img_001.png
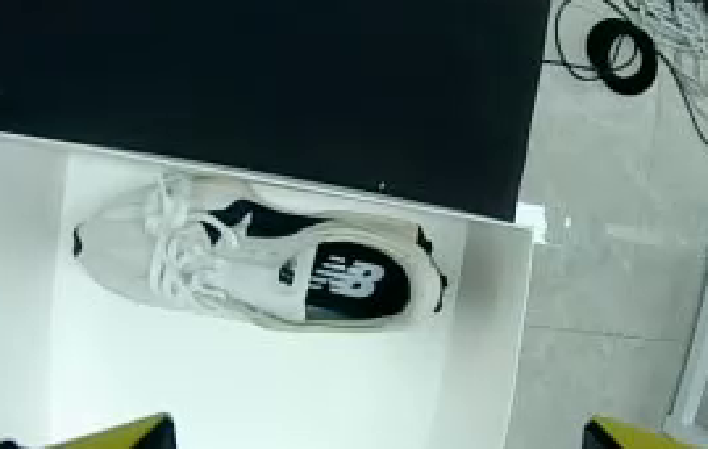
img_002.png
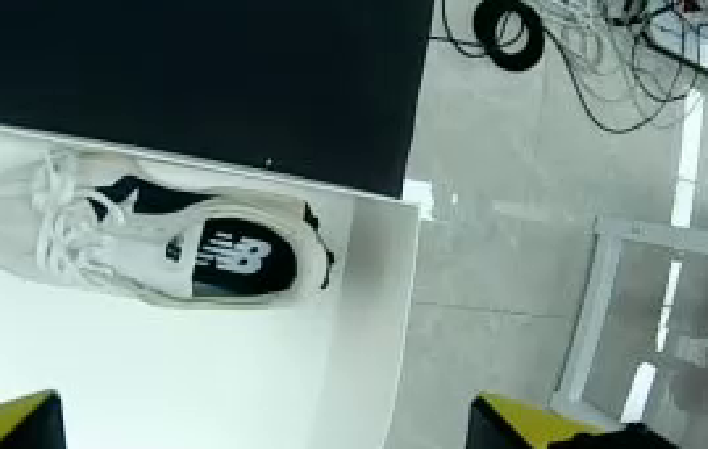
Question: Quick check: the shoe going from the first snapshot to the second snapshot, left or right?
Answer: left

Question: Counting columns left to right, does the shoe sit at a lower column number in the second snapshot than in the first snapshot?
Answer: yes

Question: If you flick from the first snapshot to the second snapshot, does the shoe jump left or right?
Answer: left

